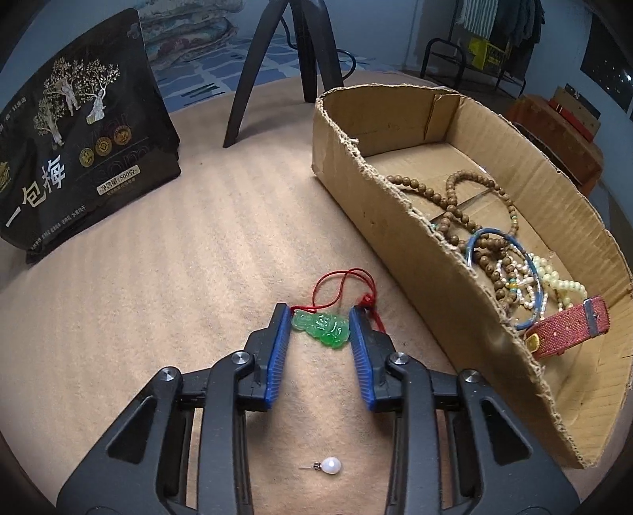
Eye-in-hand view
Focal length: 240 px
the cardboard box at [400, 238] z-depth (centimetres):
9.9
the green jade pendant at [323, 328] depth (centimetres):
11.8
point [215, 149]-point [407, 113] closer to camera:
point [407, 113]
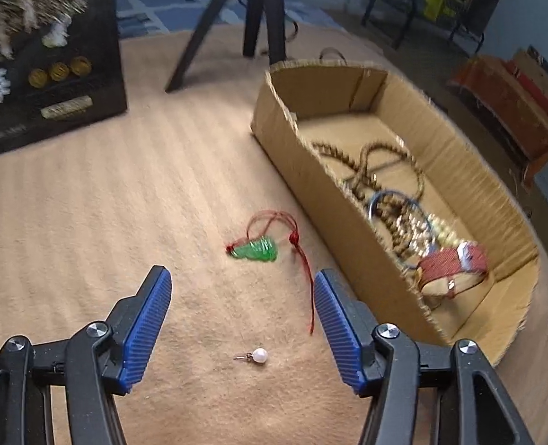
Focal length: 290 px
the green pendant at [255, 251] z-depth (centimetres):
19.7
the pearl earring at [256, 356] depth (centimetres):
15.8
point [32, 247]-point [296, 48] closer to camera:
point [32, 247]
